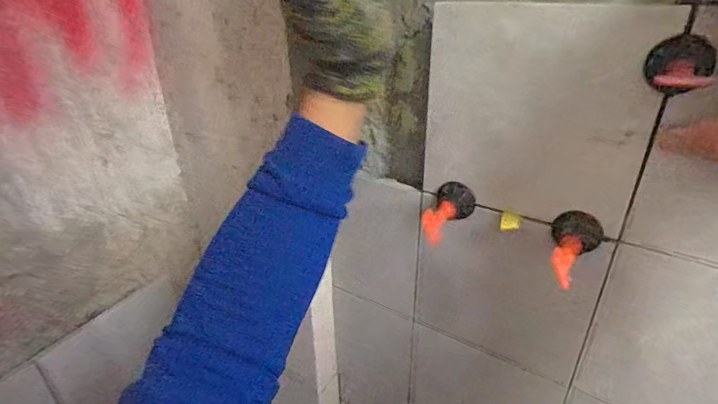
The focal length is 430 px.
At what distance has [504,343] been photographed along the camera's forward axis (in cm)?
38.7

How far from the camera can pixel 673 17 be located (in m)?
0.236

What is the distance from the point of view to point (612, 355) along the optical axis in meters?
0.337

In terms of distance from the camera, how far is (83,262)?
0.441 metres

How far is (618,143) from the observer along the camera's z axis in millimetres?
271

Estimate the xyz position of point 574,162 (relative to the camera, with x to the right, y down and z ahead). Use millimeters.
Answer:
(146, -27, 289)

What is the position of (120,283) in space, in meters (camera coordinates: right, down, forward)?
(-0.262, 0.089, 0.471)

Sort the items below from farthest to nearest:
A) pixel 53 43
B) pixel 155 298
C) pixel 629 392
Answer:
pixel 155 298
pixel 53 43
pixel 629 392

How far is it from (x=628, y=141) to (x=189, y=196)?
1.446 ft

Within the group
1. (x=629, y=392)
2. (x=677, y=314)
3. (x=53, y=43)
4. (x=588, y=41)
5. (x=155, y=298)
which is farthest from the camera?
(x=155, y=298)

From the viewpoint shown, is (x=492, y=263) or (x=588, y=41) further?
(x=492, y=263)

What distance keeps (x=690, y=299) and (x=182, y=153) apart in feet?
1.586

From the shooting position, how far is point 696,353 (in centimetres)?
30.0

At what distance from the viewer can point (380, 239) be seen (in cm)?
42.8

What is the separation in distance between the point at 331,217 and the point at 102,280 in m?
0.286

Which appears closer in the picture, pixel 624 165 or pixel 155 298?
pixel 624 165

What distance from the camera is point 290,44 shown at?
32.8 cm

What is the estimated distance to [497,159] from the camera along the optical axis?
0.319 metres

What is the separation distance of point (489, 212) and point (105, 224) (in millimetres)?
383

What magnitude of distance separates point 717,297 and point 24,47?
0.523 metres

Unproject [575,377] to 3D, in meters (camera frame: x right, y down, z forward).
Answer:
(0.184, 0.149, 0.363)

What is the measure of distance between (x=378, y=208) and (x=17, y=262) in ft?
1.094

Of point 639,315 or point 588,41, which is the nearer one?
point 588,41
